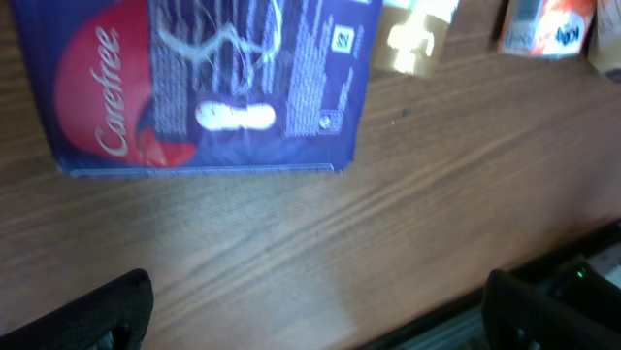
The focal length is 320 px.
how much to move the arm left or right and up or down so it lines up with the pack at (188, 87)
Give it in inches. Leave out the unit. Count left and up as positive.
1.7, 2.0
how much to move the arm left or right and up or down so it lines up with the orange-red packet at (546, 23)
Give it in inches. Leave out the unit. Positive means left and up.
-5.7, 2.8
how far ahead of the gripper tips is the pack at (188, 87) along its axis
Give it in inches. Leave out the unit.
1.6
